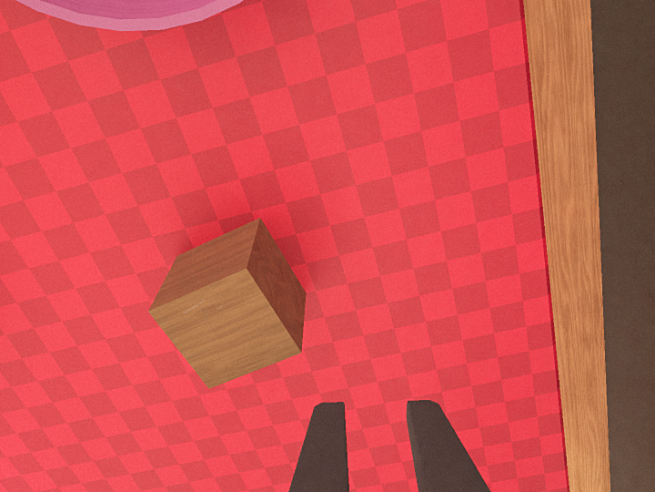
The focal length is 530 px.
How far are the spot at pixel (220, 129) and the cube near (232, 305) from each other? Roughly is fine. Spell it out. seven centimetres
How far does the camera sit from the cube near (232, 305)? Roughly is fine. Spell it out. nineteen centimetres
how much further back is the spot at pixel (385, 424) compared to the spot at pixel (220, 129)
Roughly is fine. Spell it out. seven centimetres
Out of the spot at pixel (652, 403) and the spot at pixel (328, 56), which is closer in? the spot at pixel (328, 56)
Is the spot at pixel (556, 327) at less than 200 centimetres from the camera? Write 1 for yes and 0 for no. 1
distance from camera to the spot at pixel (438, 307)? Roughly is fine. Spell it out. twenty-four centimetres
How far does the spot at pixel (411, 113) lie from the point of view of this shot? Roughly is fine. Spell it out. twenty centimetres
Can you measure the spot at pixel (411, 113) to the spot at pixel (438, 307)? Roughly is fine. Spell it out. nine centimetres
